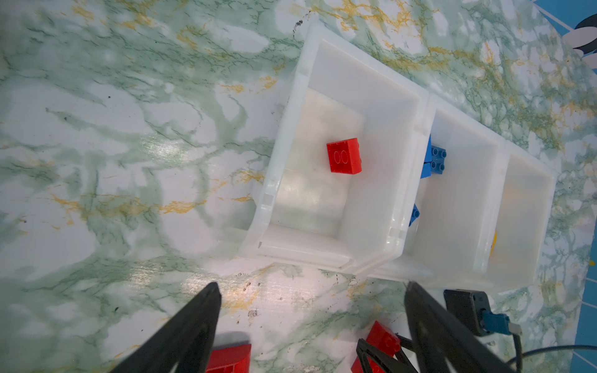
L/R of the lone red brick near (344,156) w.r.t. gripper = right
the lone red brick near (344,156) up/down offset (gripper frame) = up 6 millimeters
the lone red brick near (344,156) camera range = 216 millimeters
